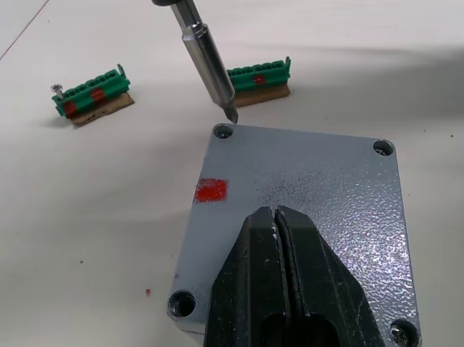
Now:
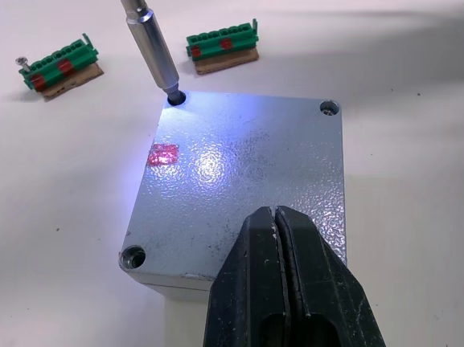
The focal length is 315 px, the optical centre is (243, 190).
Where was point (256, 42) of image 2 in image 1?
[287, 79]
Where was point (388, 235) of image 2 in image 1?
[439, 280]
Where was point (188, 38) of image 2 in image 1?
hidden
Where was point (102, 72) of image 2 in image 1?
[133, 102]
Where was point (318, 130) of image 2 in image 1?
[371, 167]
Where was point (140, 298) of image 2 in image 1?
[173, 342]
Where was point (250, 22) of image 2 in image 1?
[283, 59]
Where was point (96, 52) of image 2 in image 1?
[128, 82]
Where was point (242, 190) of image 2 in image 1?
hidden
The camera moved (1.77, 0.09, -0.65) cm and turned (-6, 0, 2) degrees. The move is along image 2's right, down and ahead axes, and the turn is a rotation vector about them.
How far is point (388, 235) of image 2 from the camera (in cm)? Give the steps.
Same point in image 1: (439, 280)
Lens distortion: small
Without the rotation = (439, 280) rotated by (6, 0, -2) degrees = (437, 239)
Disparity in x = 437 - 388 = 49 px
Pixels from centre = 437 - 243 = 194 px
Depth = (focal length · move right - pixels from centre · move ahead) / disparity = (315 · 1.77 - 194 · (-0.65)) / 49 = (557.55 - (-126.1)) / 49 = 683.65 / 49 = 14.0 cm
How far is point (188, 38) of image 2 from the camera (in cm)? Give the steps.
Same point in image 1: hidden, so can't triangulate
Depth ≈ 18.7 cm
